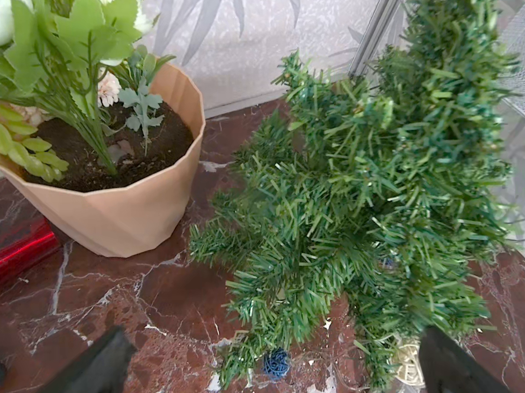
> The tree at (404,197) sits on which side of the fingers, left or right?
right
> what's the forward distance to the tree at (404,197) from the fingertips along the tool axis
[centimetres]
about 9.1 cm
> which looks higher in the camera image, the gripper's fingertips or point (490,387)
the gripper's fingertips
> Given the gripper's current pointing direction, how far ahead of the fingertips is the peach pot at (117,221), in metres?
about 0.184 m
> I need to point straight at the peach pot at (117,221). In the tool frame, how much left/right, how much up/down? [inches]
6.1 in left and 3.6 in down
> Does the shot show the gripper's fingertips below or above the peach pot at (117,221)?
below
